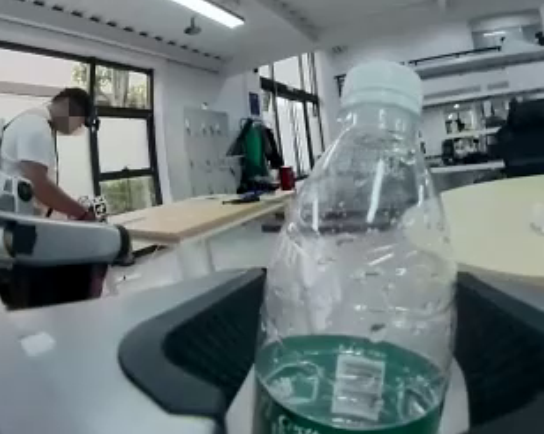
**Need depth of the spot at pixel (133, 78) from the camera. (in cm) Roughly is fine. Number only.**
364

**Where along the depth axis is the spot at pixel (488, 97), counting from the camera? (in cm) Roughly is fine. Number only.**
206

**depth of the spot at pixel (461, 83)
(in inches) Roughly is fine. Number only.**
227

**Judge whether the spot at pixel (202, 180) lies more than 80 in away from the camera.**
yep

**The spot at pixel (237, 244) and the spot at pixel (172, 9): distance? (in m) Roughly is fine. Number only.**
2.98

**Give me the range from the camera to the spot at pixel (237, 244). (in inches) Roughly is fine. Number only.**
141

